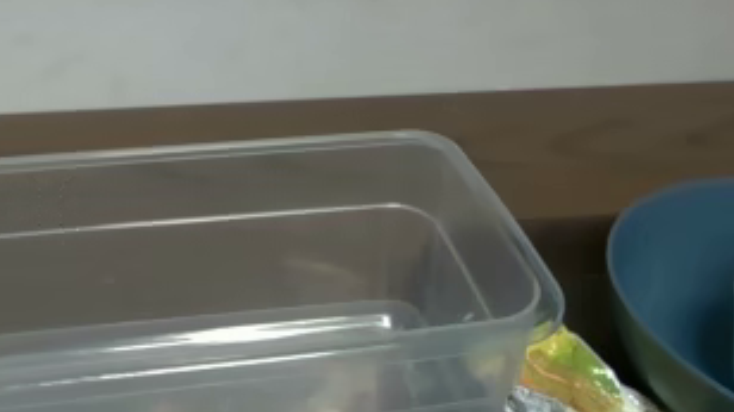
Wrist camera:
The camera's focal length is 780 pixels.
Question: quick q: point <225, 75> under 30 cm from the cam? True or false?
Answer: false

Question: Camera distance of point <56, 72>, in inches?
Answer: ~22.3 in

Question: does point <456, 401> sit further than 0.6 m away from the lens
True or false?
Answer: false

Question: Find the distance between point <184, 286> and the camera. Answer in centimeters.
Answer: ~33.8 cm

